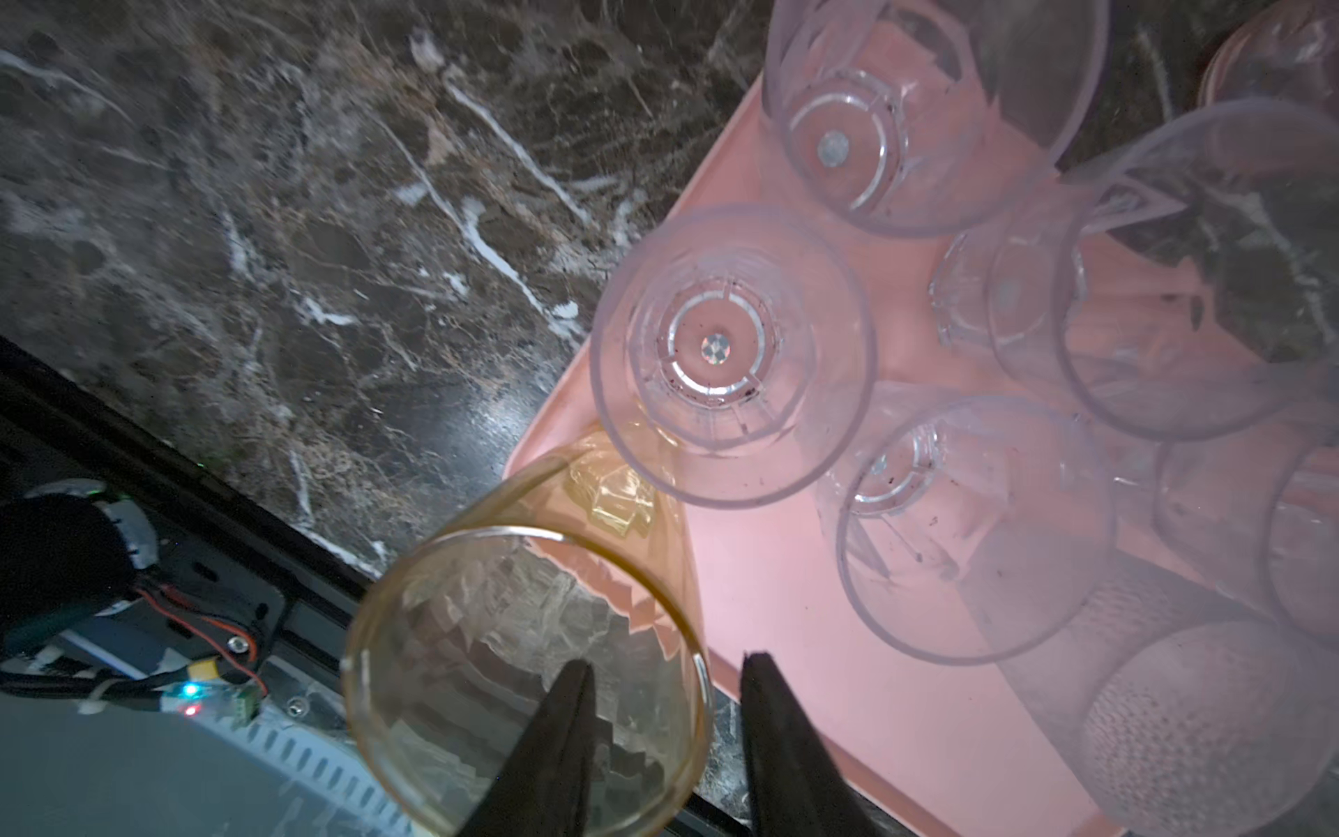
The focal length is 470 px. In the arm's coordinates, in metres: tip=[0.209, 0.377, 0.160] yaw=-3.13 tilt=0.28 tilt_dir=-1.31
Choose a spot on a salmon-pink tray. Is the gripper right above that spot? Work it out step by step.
Salmon-pink tray: at (783, 579)
Spot straight below the gripper: (683, 462)
Gap right in the image ≈ 0.052 m
Gap up in the image ≈ -0.060 m
Image right, in the arm's axes = (cos(yaw), sin(yaw)) = (cos(-3.13), sin(-3.13)) = (-1.000, -0.012)
Image up, in the arm's axes = (-sin(yaw), cos(yaw)) = (0.012, -1.000)
Move = gap right * image right + gap up * image up = 0.052 * (-1.000, -0.012) + (-0.060) * (0.012, -1.000) = (-0.053, 0.059) m
Goal = tip + move = (0.209, 0.377) + (-0.053, 0.059) = (0.156, 0.436) m
Length of the move = sqrt((-0.053)^2 + 0.059^2) = 0.079 m
Lined up (within 0.02 m)? 0.079 >= 0.02, so no
